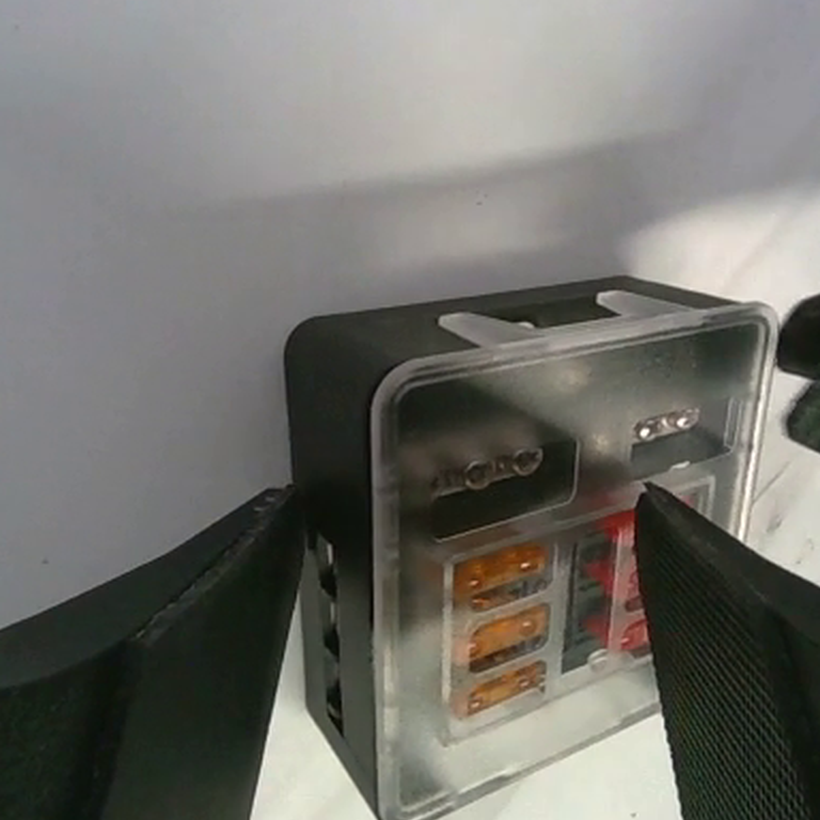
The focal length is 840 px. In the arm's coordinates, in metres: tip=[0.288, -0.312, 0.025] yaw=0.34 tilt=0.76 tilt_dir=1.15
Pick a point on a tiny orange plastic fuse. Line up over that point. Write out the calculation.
Tiny orange plastic fuse: pixel (507, 564)
Where the gripper would land: (445, 488)
Gap right in the image ≈ 0.001 m
Gap up in the image ≈ -0.007 m
Image right, in the arm's axes = (cos(yaw), sin(yaw)) = (cos(0.34), sin(0.34)) = (0.943, 0.333)
Image up, in the arm's axes = (-sin(yaw), cos(yaw)) = (-0.333, 0.943)
Move = gap right × image right + gap up × image up = 0.001 × (0.943, 0.333) + (-0.007) × (-0.333, 0.943) = (0.003, -0.006) m
Goal = tip + move = (0.288, -0.312) + (0.003, -0.006) = (0.291, -0.318) m
Distance to move = √(0.003² + (-0.006)²) = 0.007 m
Lined up already (within 0.02 m)? 0.007 < 0.02, so yes
